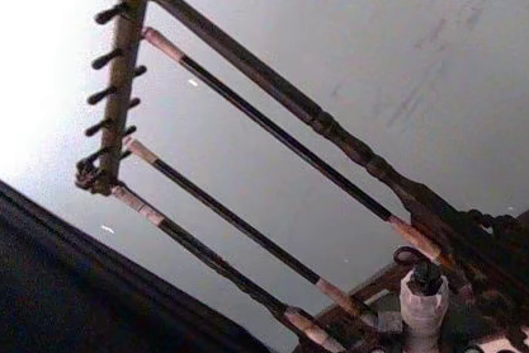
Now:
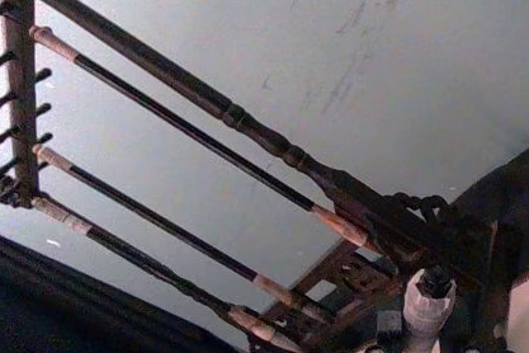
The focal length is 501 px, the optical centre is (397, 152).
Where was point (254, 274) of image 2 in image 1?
[317, 278]
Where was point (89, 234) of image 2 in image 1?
[161, 225]
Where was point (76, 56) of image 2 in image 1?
[182, 57]
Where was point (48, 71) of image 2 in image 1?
[144, 68]
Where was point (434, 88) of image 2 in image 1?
[505, 107]
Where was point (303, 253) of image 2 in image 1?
[351, 259]
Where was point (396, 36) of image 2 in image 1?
[473, 54]
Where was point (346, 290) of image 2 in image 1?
hidden
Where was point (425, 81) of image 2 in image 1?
[497, 100]
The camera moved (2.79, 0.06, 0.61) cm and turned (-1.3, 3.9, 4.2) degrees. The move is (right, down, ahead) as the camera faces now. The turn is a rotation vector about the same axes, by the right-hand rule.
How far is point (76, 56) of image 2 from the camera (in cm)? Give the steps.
Match in image 1: (182, 57)
Lens distortion: small
With the camera's turn undone = (182, 57) rotated by (1.3, -3.9, -4.2) degrees = (132, 60)
Shift in x = 132 - 76 = 56 px
Pixels from centre = 132 - 397 = -265 px
Depth = (focal length · move right - pixels from centre · move ahead) / shift = (501 · 2.79 - (-265) · 0.61) / 56 = (1397.79 - (-161.65)) / 56 = 1559.44 / 56 = 27.8 cm
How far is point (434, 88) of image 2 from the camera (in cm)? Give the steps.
Match in image 1: (505, 107)
Lens distortion: small
With the camera's turn undone = (505, 107) rotated by (1.3, -3.9, -4.2) degrees = (466, 90)
Shift in x = 466 - 434 = 32 px
Pixels from centre = 466 - 397 = 69 px
Depth = (focal length · move right - pixels from centre · move ahead) / shift = (501 · 2.79 - 69 · 0.61) / 32 = (1397.79 - 42.09) / 32 = 1355.7 / 32 = 42.4 cm
